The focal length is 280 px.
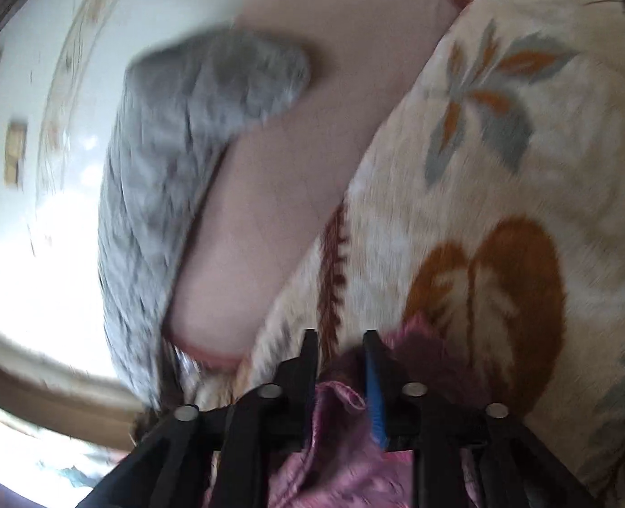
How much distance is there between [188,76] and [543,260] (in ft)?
0.949

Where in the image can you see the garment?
[338, 396]

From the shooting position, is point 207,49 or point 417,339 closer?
point 417,339

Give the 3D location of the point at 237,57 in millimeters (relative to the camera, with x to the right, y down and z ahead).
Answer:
(-70, -176, 200)

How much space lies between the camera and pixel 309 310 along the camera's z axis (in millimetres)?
262

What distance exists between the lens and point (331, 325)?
22.4 centimetres

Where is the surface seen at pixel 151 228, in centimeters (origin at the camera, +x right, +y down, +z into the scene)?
(-17.2, -2.8, 26.1)

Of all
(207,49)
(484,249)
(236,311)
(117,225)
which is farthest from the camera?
(236,311)

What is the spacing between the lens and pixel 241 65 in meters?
0.203

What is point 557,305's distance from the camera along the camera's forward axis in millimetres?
83

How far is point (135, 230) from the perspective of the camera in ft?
0.843

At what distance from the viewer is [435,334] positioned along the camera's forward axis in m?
0.131

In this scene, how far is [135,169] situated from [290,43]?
189 millimetres

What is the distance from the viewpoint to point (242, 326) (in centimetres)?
41.7

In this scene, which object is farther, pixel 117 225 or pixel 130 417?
pixel 130 417

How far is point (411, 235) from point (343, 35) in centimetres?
21.0

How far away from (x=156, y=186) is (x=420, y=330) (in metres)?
0.260

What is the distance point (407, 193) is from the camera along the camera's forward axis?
0.185m
